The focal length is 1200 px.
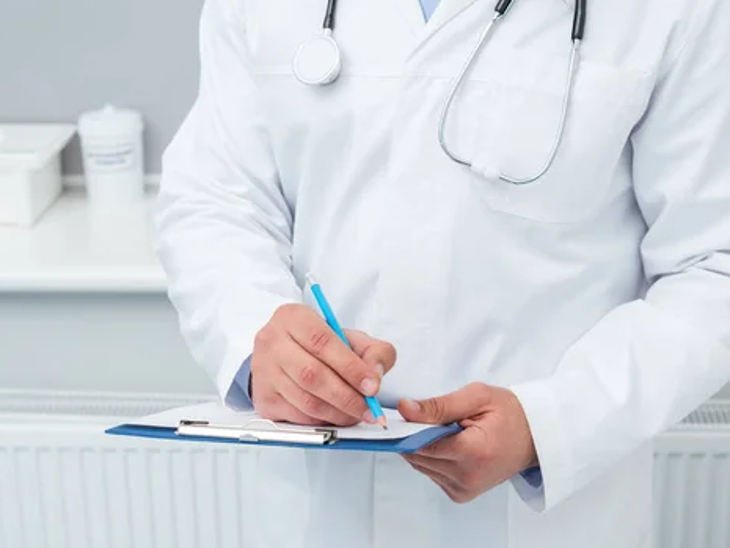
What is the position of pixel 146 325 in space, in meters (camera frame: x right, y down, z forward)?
(-0.31, 0.07, 1.74)

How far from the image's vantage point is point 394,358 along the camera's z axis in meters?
0.98

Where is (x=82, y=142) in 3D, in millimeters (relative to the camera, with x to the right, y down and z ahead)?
(-431, -201, 1837)

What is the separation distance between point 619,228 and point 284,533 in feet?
1.49

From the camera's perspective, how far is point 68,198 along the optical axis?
192cm

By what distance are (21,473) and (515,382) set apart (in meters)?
0.92

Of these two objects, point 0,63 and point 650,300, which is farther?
point 0,63

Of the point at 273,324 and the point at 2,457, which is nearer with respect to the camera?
the point at 273,324

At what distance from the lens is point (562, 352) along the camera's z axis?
1.10m

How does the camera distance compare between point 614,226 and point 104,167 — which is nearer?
point 614,226

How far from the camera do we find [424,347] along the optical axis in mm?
1088

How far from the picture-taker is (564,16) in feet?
3.36

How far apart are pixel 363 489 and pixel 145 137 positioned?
0.92 meters

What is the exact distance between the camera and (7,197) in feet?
5.86

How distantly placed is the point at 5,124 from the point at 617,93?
118 centimetres

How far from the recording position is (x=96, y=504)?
1.75 m

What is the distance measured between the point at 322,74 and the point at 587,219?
264 mm

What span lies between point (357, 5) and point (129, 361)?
0.85 meters

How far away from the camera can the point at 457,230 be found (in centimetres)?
104

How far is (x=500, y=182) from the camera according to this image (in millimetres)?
1024

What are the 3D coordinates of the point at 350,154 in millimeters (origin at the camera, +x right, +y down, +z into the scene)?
(-13, -107, 1079)
